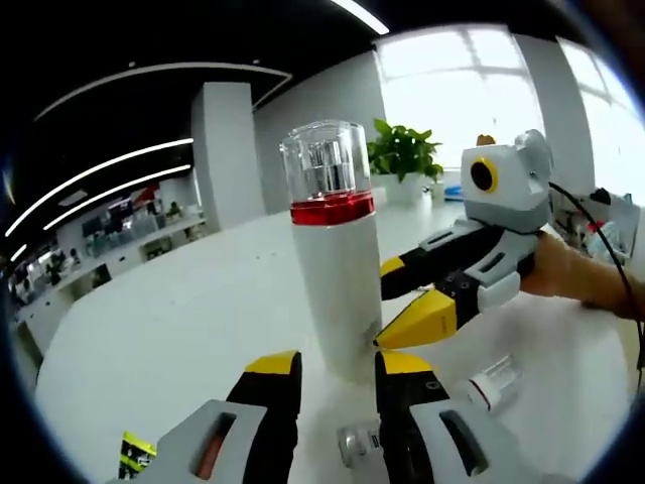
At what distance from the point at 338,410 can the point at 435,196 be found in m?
0.839

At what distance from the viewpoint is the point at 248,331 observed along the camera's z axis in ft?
0.689

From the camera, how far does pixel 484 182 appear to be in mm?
127

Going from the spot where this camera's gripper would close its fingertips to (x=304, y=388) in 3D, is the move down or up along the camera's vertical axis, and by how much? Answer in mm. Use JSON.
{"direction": "down", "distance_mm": 50}

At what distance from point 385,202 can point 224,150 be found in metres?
2.177

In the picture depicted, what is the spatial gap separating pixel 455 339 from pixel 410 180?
2.351 feet

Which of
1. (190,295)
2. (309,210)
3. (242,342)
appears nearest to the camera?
(309,210)

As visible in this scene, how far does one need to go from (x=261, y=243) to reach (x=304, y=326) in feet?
1.252

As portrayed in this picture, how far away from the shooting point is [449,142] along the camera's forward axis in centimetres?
166.2

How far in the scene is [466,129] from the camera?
4.917 ft

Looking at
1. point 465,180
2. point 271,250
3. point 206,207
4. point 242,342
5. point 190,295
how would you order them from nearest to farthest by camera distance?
point 465,180 → point 242,342 → point 190,295 → point 271,250 → point 206,207

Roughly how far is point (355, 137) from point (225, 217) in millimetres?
2578

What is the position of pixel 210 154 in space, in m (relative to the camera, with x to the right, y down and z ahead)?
(-1.420, -1.152, 1.978)

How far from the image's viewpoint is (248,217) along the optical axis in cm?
251.8

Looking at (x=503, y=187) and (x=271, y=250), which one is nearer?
(x=503, y=187)

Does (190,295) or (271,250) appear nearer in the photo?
(190,295)

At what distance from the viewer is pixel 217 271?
0.391m

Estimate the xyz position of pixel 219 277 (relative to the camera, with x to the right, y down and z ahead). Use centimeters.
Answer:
(-21.5, 4.4, 36.1)

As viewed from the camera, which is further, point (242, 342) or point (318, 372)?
point (242, 342)

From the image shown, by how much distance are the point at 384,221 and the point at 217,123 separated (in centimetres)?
249.3

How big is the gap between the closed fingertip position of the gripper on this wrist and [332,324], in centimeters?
0.9

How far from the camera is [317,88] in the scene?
218.8 centimetres

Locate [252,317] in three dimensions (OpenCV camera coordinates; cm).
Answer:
(-9.6, 7.5, 23.5)

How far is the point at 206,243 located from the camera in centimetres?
66.9

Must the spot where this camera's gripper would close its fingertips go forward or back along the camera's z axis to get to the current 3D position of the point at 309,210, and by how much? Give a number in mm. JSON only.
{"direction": "back", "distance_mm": 22}

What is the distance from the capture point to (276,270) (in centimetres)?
35.8

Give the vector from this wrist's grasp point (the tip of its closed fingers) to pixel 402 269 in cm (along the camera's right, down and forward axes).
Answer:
(5.7, -3.9, 3.8)
